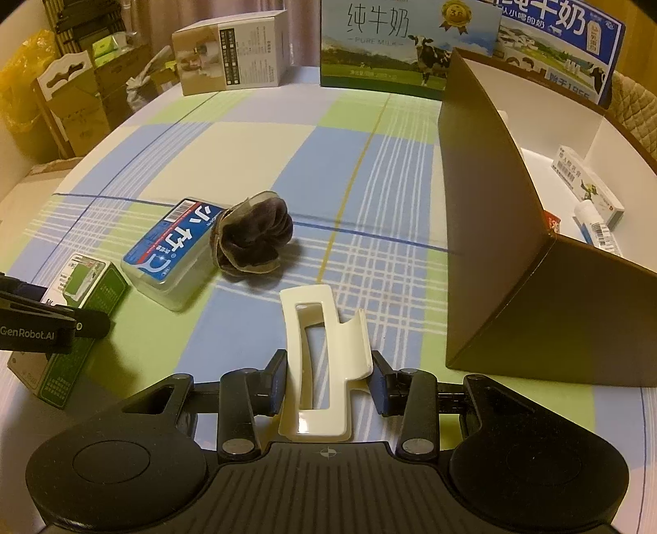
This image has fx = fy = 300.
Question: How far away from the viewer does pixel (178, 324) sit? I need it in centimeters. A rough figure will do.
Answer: 19 centimeters

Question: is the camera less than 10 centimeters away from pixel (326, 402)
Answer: No

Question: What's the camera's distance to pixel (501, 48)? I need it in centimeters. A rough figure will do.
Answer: 34 centimeters

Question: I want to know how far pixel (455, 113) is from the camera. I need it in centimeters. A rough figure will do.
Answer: 25 centimeters

